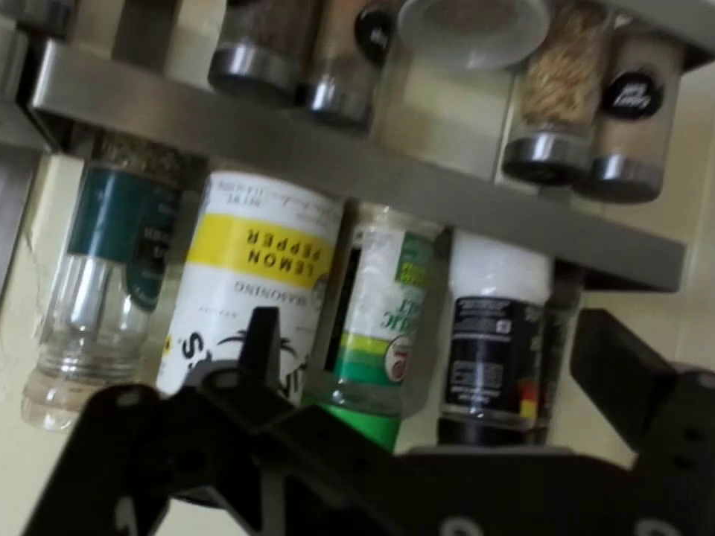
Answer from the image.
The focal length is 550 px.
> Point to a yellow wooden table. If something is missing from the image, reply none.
none
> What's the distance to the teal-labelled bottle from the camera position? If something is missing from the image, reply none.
Roughly 9.2 inches
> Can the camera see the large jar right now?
Yes
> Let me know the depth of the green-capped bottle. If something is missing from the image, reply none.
Roughly 10.6 inches
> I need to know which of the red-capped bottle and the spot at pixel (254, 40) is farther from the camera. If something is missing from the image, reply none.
none
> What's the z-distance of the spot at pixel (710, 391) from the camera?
Roughly 4.6 inches
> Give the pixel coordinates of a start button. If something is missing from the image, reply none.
none
